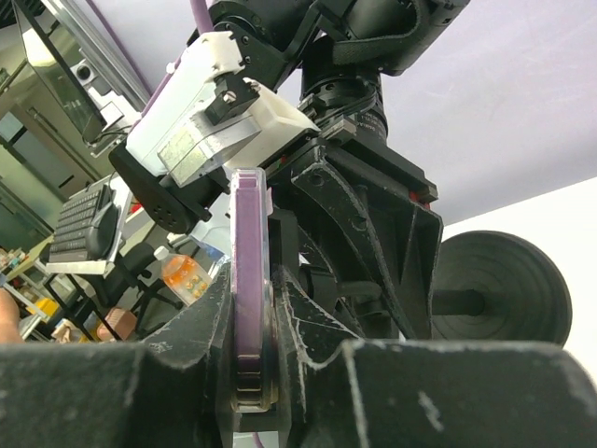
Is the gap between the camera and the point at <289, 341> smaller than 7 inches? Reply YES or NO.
YES.

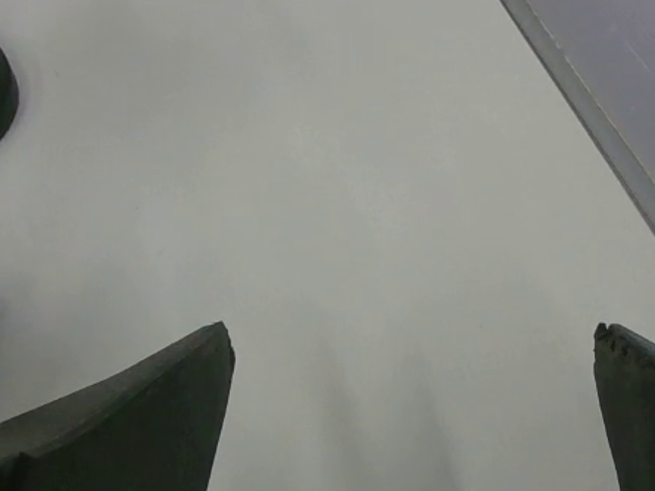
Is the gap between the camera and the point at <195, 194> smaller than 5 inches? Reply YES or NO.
NO.

